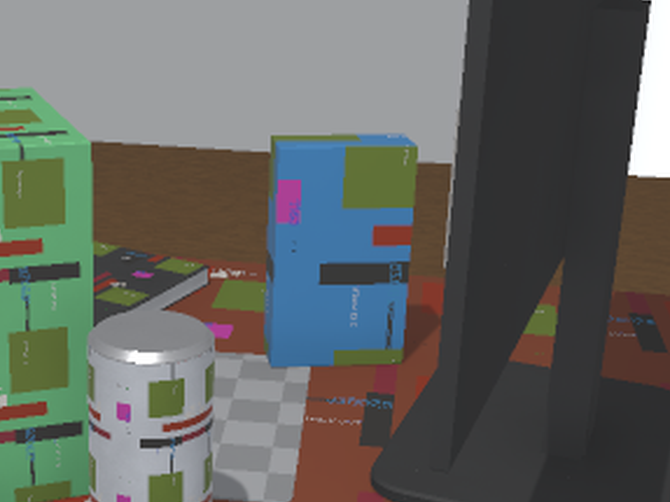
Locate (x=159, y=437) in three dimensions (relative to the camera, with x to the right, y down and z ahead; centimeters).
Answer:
(-8.8, 9.4, 61.8)

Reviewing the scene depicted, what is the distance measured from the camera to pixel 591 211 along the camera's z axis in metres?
0.722

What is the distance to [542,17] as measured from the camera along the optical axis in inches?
21.11

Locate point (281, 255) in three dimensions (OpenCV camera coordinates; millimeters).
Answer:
(-38, 4, 870)

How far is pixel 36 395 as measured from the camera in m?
0.675

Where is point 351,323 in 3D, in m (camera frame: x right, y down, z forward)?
(0.011, 0.053, 0.898)

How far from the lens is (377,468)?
2.436ft

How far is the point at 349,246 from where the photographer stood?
87.8cm

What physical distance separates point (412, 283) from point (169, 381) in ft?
1.638

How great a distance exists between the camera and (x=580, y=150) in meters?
0.714

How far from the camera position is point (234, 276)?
3.539 feet

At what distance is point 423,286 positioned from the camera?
42.57 inches

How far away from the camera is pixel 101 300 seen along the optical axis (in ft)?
3.155

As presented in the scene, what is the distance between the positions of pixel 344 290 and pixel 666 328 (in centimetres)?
29.0
